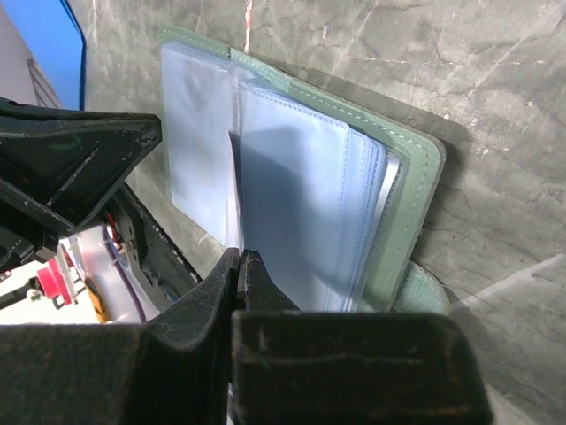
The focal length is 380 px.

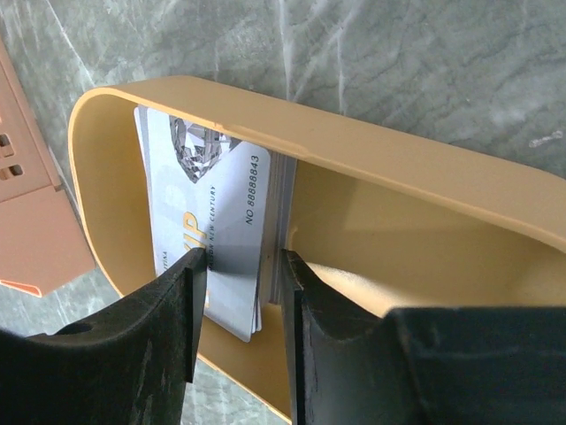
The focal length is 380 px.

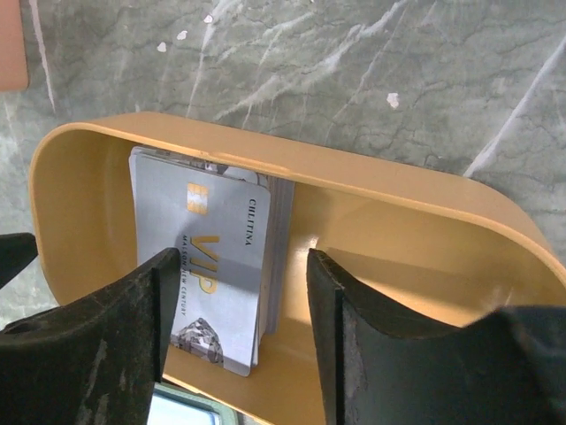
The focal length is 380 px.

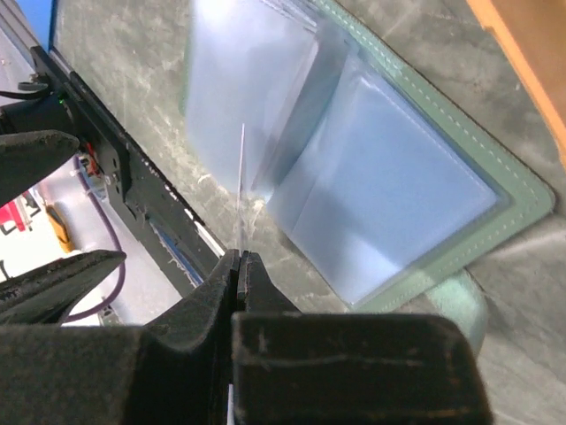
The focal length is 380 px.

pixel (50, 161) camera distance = 0.14 m
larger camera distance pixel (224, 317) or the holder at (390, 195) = the holder at (390, 195)
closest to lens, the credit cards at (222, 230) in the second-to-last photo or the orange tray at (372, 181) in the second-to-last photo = the orange tray
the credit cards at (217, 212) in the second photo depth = 0.14 m
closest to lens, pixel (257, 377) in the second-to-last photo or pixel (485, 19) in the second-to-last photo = pixel (485, 19) in the second-to-last photo
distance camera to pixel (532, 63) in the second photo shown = 0.10 m
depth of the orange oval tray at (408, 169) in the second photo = 0.09 m
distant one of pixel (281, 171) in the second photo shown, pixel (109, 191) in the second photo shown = pixel (109, 191) in the second photo shown
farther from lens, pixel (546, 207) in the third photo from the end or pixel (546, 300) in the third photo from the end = pixel (546, 300) in the third photo from the end
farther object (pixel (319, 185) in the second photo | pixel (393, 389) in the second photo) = pixel (319, 185) in the second photo
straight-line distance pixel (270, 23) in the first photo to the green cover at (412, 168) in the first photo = 0.08 m
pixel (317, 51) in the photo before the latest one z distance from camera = 0.13 m
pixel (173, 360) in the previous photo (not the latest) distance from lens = 0.16 m
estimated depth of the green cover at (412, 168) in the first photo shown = 0.11 m
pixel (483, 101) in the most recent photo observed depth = 0.11 m
